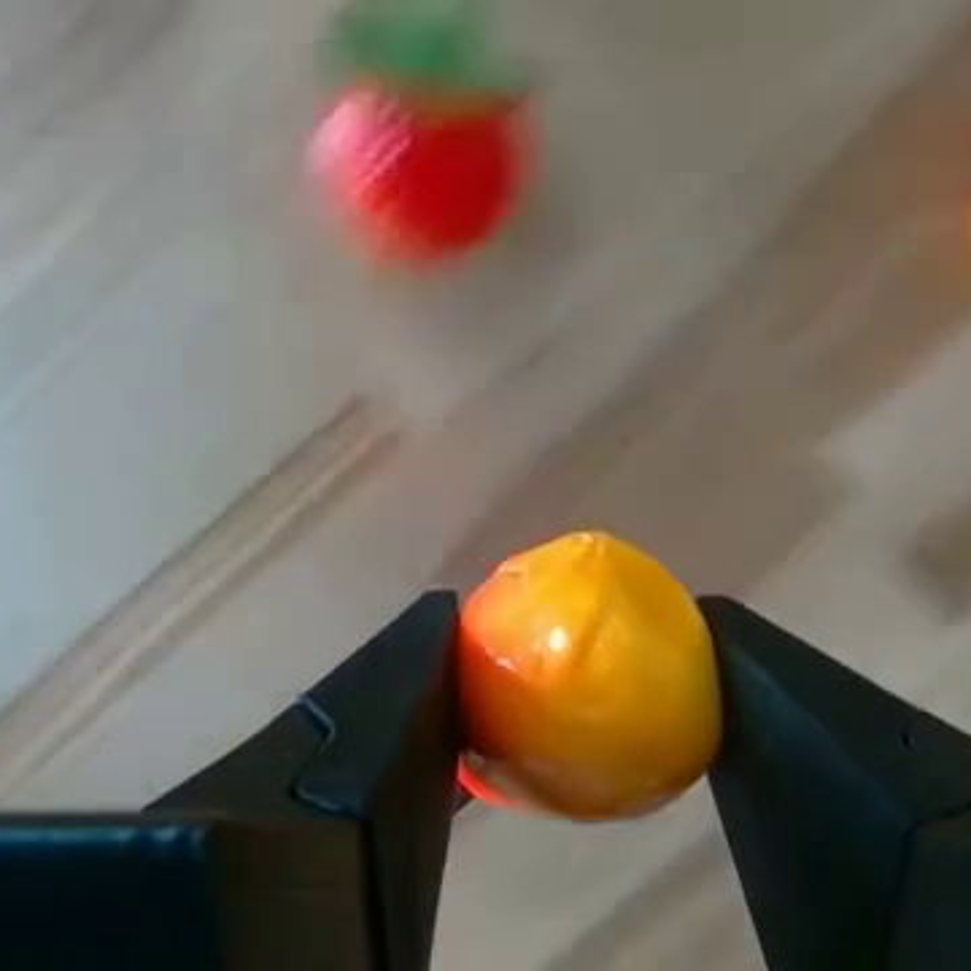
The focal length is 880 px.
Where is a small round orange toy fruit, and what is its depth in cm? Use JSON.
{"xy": [592, 678], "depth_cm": 8.8}
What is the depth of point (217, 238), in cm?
12.0
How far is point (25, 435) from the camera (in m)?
0.123
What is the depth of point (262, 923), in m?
0.041
